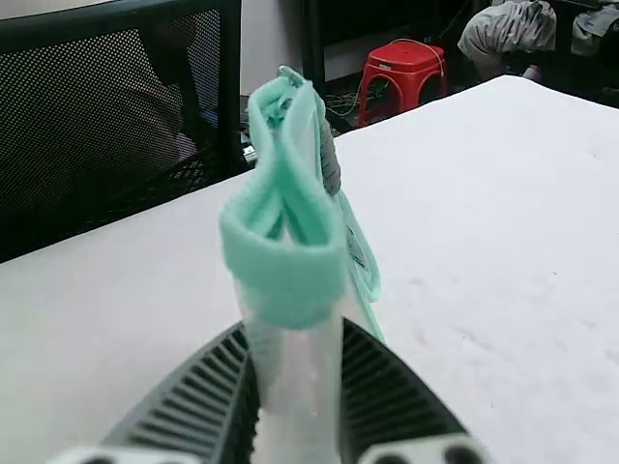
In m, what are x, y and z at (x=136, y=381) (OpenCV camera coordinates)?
(-0.120, 0.102, 0.304)

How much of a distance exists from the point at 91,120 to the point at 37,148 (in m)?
0.071

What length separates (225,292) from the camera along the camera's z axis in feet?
1.170

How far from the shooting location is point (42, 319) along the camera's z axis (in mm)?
358

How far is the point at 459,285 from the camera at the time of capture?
1.106 ft

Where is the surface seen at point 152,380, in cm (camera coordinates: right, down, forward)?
(-10.9, 10.1, 30.4)

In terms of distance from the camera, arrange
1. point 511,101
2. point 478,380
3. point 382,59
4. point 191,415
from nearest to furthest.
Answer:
point 191,415 < point 478,380 < point 511,101 < point 382,59

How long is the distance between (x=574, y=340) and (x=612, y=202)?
17.1 centimetres

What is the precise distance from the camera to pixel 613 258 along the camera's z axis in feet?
1.128

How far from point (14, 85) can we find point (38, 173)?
0.395 feet

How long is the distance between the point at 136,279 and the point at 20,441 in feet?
0.463

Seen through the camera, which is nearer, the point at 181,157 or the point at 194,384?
the point at 194,384

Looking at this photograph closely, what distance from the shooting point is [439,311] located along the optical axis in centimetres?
32.1

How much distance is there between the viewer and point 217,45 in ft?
1.940

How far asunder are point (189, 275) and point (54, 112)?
0.982 feet

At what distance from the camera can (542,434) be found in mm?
250

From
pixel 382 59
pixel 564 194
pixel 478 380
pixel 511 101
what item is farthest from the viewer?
pixel 382 59

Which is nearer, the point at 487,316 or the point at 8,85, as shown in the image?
the point at 487,316

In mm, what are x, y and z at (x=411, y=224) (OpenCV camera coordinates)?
(92, -9, 395)

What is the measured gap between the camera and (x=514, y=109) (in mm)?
537

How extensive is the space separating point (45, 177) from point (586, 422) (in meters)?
0.615

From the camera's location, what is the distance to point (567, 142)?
471mm

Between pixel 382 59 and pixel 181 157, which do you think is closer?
pixel 181 157
